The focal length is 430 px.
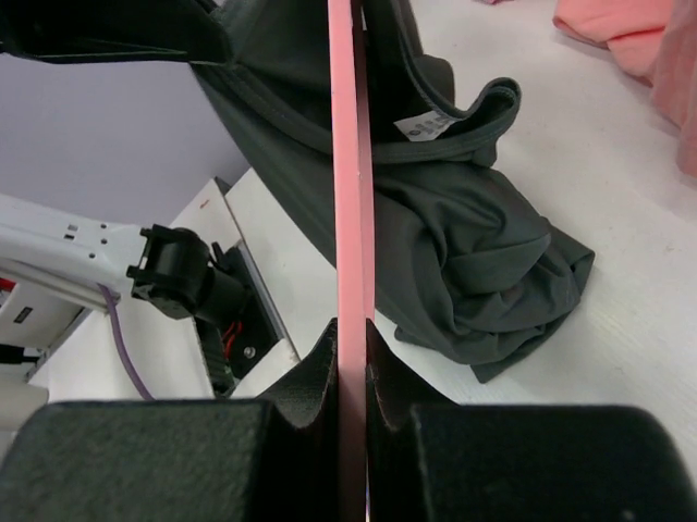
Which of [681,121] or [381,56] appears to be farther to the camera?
[681,121]

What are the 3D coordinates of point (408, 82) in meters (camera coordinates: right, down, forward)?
(0.022, -0.081, 0.185)

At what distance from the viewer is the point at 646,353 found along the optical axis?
291 millimetres

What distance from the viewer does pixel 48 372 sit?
0.798 metres

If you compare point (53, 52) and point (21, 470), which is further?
point (53, 52)

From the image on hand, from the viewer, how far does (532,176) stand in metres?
0.400

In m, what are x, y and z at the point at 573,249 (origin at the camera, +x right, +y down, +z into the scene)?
(0.166, -0.014, 0.328)

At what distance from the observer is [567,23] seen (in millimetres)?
418

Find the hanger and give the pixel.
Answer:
[349, 163]

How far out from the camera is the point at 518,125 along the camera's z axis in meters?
0.433

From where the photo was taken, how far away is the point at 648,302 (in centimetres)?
30.3

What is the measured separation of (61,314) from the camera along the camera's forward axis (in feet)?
3.015

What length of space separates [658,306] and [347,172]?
291 mm

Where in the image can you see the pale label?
[419,125]

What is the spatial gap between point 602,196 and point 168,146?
0.624 metres

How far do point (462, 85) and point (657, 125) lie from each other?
0.222 metres

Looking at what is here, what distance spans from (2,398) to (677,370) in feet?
3.010

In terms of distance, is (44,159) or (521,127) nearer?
(521,127)

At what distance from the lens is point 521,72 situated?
0.462m
